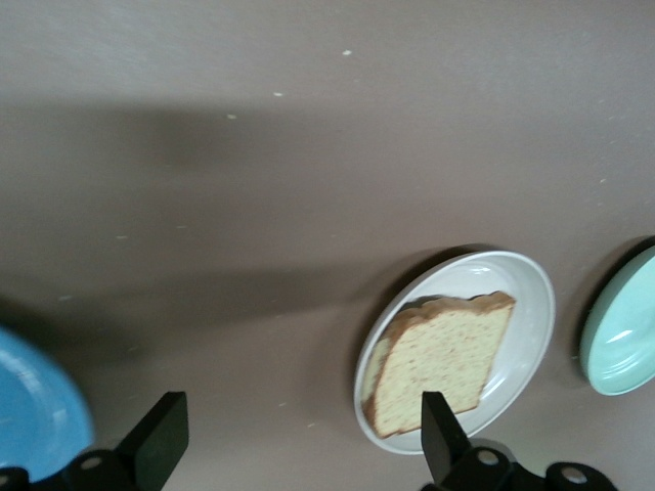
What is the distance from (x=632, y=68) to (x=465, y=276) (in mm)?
217

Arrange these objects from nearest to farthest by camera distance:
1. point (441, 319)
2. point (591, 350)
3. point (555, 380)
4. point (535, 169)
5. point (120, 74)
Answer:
point (120, 74) < point (441, 319) < point (535, 169) < point (591, 350) < point (555, 380)

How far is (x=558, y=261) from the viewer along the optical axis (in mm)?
374

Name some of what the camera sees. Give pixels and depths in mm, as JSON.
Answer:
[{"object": "beige plate", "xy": [532, 298], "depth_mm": 355}, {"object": "blue plate", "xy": [36, 410], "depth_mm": 223}]

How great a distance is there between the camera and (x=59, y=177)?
19.7cm

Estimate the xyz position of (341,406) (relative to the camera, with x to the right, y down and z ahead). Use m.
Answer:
(0.009, 0.133, 0.335)

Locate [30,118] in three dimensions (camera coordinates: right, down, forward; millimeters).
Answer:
(-141, -62, 184)

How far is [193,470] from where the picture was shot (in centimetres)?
29.7

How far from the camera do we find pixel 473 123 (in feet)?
0.92

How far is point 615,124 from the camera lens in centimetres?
33.5

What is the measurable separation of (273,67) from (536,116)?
205 millimetres

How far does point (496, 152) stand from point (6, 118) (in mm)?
298

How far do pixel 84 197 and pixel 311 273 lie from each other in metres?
0.14

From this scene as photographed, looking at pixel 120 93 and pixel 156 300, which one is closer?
pixel 120 93

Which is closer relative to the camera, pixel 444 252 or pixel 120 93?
pixel 120 93

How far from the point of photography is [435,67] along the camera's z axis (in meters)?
0.25

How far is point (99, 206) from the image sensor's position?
20.8cm

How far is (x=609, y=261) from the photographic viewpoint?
40.7cm
